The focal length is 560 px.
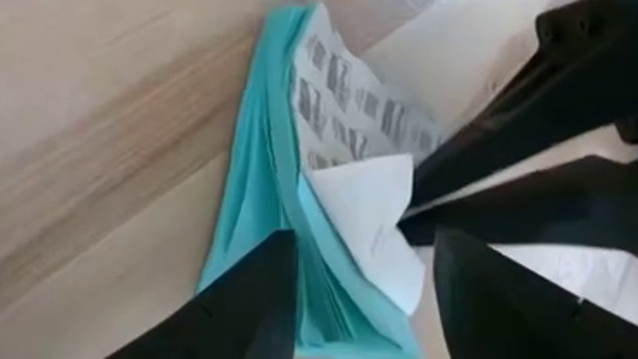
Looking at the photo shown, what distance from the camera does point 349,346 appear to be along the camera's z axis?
0.135m

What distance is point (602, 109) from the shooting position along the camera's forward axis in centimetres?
13.4

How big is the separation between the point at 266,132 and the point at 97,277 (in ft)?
0.157

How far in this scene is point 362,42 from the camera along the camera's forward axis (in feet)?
0.525

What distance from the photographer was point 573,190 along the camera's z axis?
142mm

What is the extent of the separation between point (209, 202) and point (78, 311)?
1.34 inches

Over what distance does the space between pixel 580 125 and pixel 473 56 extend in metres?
0.084

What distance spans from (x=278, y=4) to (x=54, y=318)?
0.085 m

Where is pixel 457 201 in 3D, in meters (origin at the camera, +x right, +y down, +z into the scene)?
(0.037, 0.006, 0.152)

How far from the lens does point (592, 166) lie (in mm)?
147

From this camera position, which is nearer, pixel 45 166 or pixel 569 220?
pixel 45 166

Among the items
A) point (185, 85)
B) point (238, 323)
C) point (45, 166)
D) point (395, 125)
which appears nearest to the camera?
point (238, 323)

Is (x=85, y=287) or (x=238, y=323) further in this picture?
(x=85, y=287)

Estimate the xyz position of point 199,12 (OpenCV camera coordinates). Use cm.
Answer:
(-2.6, -3.6, 11.7)

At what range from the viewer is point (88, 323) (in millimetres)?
101

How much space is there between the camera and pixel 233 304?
0.241 feet

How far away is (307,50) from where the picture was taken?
0.451 feet

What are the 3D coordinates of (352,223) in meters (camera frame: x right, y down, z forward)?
(0.008, 0.010, 0.130)

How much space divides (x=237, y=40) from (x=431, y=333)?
120mm

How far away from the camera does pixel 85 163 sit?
0.326 feet

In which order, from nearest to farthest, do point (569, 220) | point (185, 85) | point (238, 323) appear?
point (238, 323) < point (185, 85) < point (569, 220)

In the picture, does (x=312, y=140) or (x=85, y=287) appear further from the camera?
(x=312, y=140)

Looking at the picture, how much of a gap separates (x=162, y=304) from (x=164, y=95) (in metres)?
0.042
